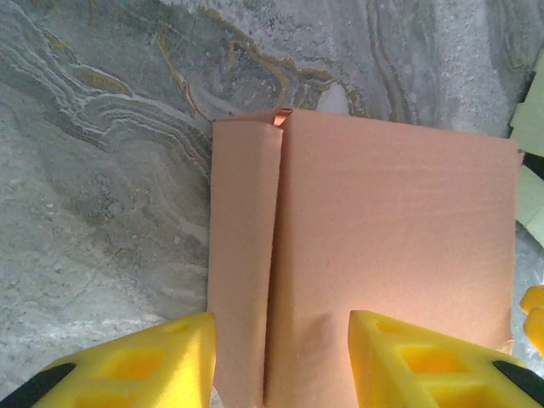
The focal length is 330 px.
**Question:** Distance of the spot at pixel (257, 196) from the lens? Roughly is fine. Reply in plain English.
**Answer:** The camera sees the spot at pixel (257, 196) at a depth of 0.09m.

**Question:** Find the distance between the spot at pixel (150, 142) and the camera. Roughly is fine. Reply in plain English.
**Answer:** Looking through the camera, the spot at pixel (150, 142) is about 0.11m away.

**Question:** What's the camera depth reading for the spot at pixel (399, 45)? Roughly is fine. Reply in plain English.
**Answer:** From the look of it, the spot at pixel (399, 45) is 0.17m from the camera.

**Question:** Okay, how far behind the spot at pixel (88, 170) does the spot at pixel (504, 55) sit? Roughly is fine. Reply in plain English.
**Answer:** Compared with the spot at pixel (88, 170), the spot at pixel (504, 55) is farther from the lens by 0.12m.

